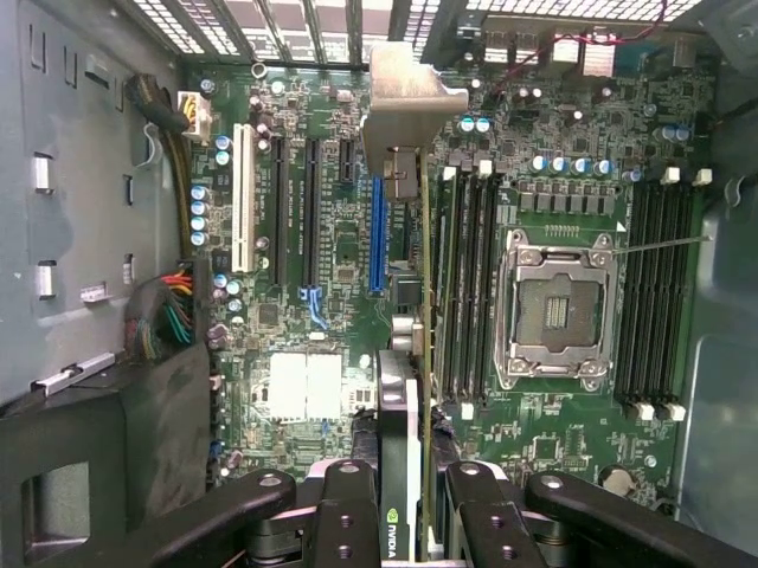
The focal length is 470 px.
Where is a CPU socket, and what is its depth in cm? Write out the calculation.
Position in the image: (557, 290)
Opposite edges: (553, 376), (558, 246)
Size in pixels = sqrt((558 - 553)^2 + (376 - 246)^2) = 130 px
Physical size: about 8.3 cm
Distance = focal length * physical size / size in pixels = 470 * 8.3 / 130 = 30.0 cm
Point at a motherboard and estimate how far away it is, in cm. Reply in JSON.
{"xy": [561, 172], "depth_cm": 28.8}
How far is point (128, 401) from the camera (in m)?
0.18
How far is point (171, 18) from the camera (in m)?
0.22
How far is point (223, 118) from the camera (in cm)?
27.8
